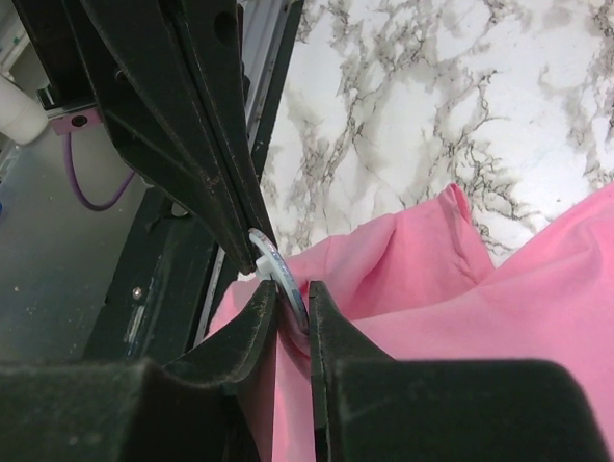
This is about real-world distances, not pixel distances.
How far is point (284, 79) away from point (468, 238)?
0.305 metres

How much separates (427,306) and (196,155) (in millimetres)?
195

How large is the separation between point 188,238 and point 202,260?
3.5 centimetres

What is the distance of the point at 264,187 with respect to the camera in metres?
0.399

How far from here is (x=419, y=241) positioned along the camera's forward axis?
0.956ft

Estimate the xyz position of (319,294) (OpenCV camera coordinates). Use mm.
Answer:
(4, 19, 124)

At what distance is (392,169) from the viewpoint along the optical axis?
341 mm

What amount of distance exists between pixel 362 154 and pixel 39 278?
1.363ft

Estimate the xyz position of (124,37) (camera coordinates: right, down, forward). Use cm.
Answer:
(-5.0, -5.3, 11.3)

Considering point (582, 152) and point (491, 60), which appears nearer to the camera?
point (582, 152)

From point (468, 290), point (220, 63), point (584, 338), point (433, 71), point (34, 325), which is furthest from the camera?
point (34, 325)

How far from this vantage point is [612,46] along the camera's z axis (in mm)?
305

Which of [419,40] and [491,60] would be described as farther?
[419,40]

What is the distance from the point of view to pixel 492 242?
0.270 m

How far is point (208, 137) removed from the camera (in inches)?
5.21

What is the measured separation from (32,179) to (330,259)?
56.3cm

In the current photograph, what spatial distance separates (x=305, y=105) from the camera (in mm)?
435

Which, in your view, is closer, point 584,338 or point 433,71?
point 584,338

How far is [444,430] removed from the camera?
30 mm

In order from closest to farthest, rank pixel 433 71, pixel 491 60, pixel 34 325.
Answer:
1. pixel 491 60
2. pixel 433 71
3. pixel 34 325

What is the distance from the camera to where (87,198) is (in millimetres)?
533

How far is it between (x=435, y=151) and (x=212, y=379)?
30.4 centimetres

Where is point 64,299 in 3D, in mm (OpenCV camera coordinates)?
(-268, 75, 450)
